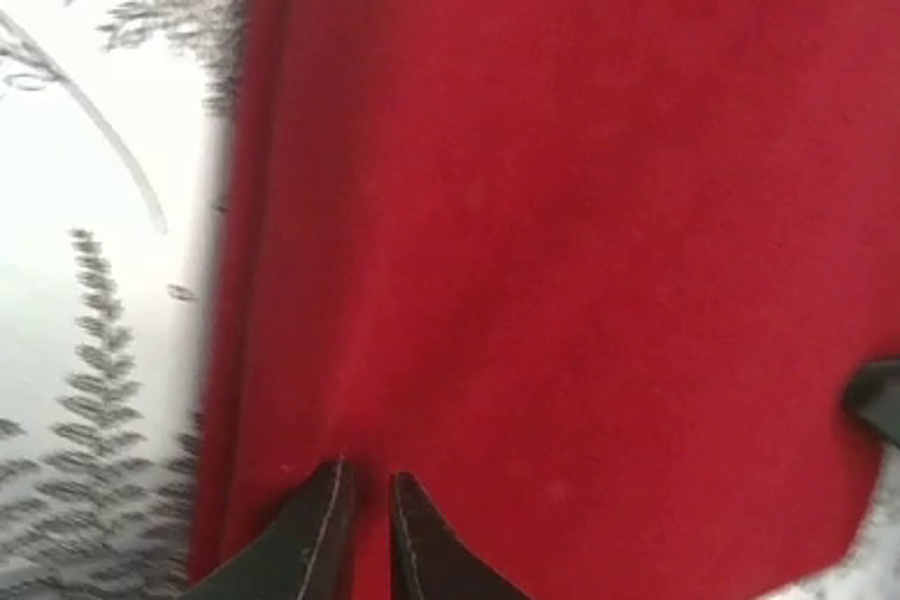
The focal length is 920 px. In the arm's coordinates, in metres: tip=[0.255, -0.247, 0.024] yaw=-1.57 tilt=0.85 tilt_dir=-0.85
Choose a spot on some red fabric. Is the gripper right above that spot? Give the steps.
Red fabric: pixel (624, 163)
Going straight down, the gripper lands at: (364, 490)
Error right in the image ≈ 0.061 m
Error up in the image ≈ 0.048 m
Image right, in the arm's axes = (cos(yaw), sin(yaw)) = (cos(-1.57), sin(-1.57)) = (0.001, -1.000)
Image up, in the arm's axes = (-sin(yaw), cos(yaw)) = (1.000, 0.001)
Move = error right * image right + error up * image up = 0.061 * (0.001, -1.000) + 0.048 * (1.000, 0.001) = (0.048, -0.061) m
New position = tip + move = (0.255, -0.247) + (0.048, -0.061) = (0.303, -0.308) m
Length of the move = sqrt(0.048^2 + (-0.061)^2) = 0.078 m
Lined up (within 0.02 m)? 0.078 >= 0.02, so no
